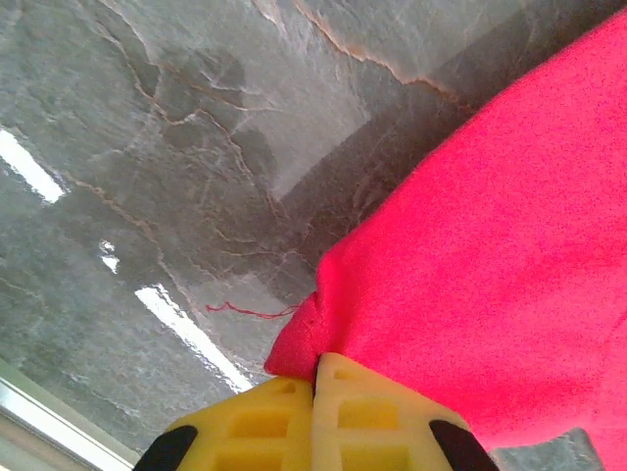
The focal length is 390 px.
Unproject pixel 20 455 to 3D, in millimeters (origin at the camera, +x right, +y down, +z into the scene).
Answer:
(-95, 72, 126)

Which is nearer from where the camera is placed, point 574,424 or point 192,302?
point 192,302

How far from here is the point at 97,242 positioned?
0.363ft

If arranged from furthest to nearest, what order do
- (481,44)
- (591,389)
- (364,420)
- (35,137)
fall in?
1. (591,389)
2. (481,44)
3. (35,137)
4. (364,420)

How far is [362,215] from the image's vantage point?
0.132 m

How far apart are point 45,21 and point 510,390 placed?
0.673 ft

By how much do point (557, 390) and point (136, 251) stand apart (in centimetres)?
18.7

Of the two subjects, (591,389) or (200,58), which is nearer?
(200,58)

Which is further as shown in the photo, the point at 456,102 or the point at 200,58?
the point at 456,102

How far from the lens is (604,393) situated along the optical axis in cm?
18.4

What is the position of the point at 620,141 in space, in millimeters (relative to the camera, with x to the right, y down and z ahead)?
(113, -34, 139)

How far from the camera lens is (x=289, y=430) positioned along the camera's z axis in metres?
0.063

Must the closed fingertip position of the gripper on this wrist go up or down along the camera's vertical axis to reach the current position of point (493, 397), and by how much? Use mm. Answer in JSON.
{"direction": "down", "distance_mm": 35}

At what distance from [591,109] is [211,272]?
0.140 metres

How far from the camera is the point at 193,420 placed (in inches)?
2.59

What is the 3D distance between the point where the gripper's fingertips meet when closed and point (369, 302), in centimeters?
4.1

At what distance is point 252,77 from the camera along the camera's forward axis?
10.8 centimetres

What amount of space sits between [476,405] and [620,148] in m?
0.115

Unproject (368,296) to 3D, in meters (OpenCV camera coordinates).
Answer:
(0.020, 0.020, 0.127)

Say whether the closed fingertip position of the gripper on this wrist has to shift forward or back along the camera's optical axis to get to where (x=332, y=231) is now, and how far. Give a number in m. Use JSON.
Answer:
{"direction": "forward", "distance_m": 0.037}

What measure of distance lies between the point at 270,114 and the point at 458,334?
0.107 m

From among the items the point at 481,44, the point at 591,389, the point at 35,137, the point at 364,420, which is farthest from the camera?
the point at 591,389

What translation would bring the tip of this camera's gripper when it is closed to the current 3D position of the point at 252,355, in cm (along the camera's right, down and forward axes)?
(-2.1, 0.8, 4.4)

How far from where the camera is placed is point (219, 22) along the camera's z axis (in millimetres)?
101

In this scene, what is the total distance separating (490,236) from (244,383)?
0.104 meters

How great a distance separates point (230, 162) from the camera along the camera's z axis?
0.372 ft

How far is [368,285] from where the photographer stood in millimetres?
127
